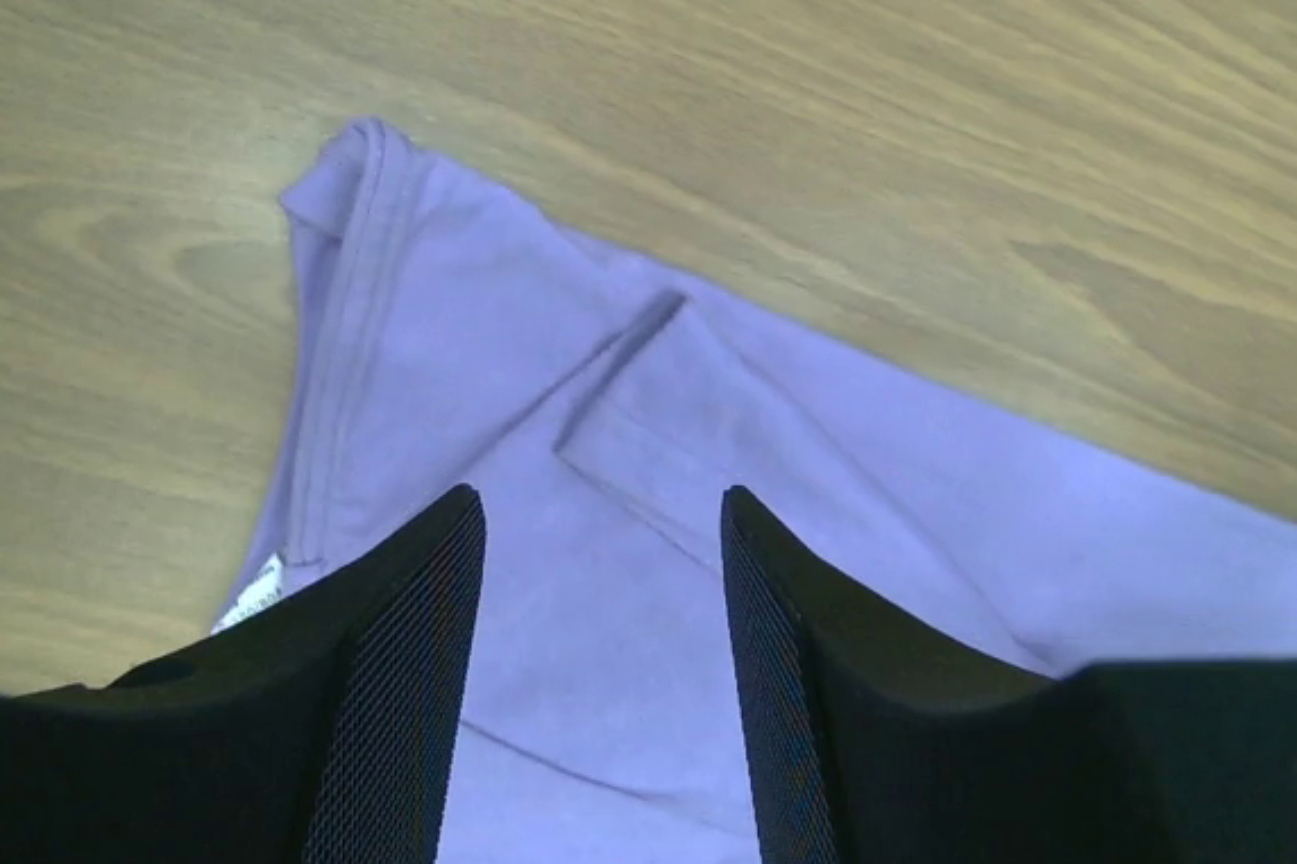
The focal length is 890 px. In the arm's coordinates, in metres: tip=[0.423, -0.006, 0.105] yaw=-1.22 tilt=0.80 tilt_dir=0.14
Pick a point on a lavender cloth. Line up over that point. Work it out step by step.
Lavender cloth: at (520, 357)
Where the gripper would land: (541, 423)
Error right in the image ≈ -0.005 m
Error up in the image ≈ 0.018 m
Image right, in the arm's axes = (cos(yaw), sin(yaw)) = (cos(-1.22), sin(-1.22)) = (0.344, -0.939)
Image up, in the arm's axes = (-sin(yaw), cos(yaw)) = (0.939, 0.344)
Move = error right × image right + error up × image up = -0.005 × (0.344, -0.939) + 0.018 × (0.939, 0.344) = (0.015, 0.011) m
Goal = tip + move = (0.423, -0.006) + (0.015, 0.011) = (0.438, 0.005) m
Distance to move = √(0.015² + 0.011²) = 0.019 m
Lined up before the move (within 0.02 m)? 0.019 < 0.02, so yes
